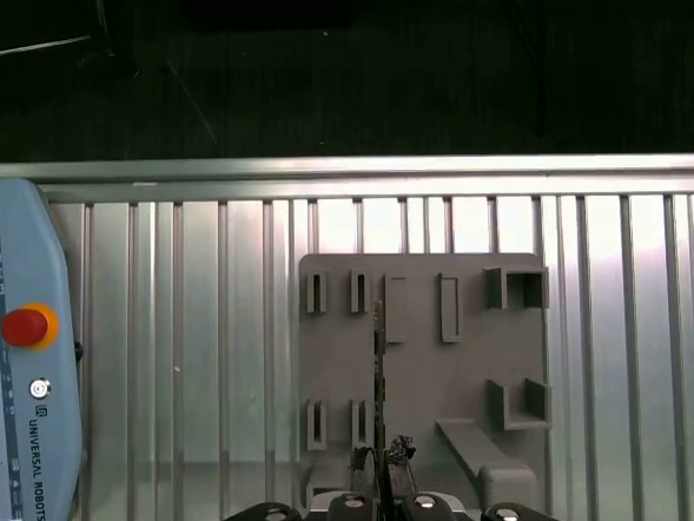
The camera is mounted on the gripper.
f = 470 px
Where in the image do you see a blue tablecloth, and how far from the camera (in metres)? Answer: Not in view
Where in the image do you see a grey holder, and how far from the camera (in metres)? Answer: [444, 378], 0.394 m
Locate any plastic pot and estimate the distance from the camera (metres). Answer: No plastic pot in this image
What distance is point [442, 170] from the camera at in metres? Number only. Answer: 0.413
At which pixel can you see a teach pendant, and how far away, in metres? Answer: [20, 444], 0.364 m
